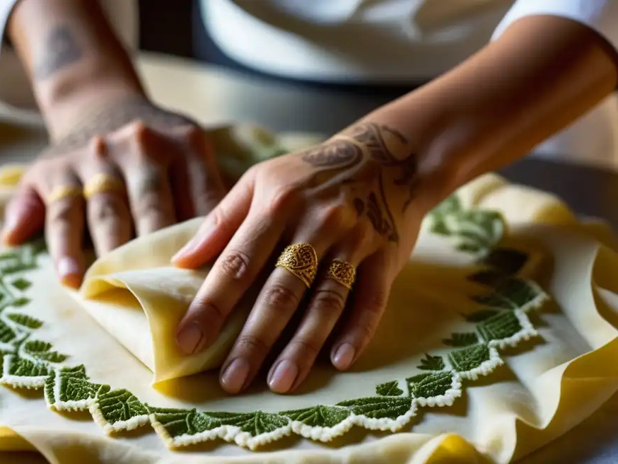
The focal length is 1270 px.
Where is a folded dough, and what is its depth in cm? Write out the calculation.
Location: (154, 302)
Edge pixels: (116, 250), (203, 370)
Size in pixels = √((203 − 116)² + (370 − 250)²) = 148 px
Physical size ≈ 7.2 cm
Depth = focal length × physical size ÷ size in pixels = 1270 × 7.2 ÷ 148 = 61.8 cm
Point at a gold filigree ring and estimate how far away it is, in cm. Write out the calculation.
Location: (299, 262)
Edge pixels: (285, 248), (315, 276)
Size in pixels = √((315 − 285)² + (276 − 248)²) = 41 px
Physical size ≈ 2.0 cm
Depth = focal length × physical size ÷ size in pixels = 1270 × 2.0 ÷ 41 = 62.0 cm
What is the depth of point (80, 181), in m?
0.725
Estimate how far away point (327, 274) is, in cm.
62.6
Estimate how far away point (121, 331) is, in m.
0.621
